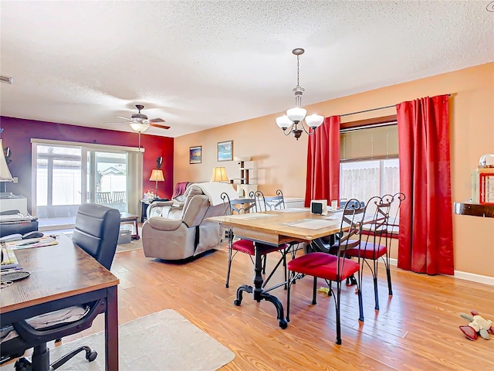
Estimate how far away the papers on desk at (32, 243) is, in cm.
153.0
